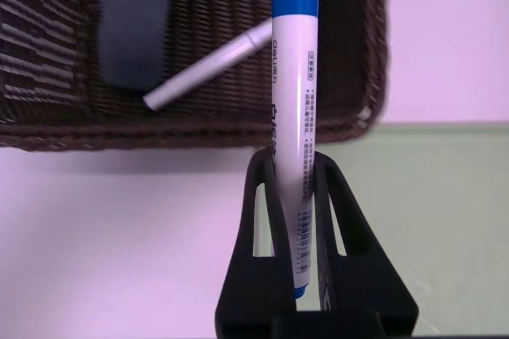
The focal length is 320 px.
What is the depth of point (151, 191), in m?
0.311
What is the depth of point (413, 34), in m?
0.318
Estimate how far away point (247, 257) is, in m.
0.072
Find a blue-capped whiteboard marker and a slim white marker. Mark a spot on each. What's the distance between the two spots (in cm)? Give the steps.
Blue-capped whiteboard marker: at (294, 175), depth ≈ 10.6 cm
Slim white marker: at (249, 42), depth ≈ 29.9 cm
Gap in the image plane ≈ 12.8 cm
Depth gap = 29.9 - 10.6 = 19.3 cm
Distance = √(gap in the image plane² + depth gap²) = √(12.8² + 19.3²) = 23.2 cm
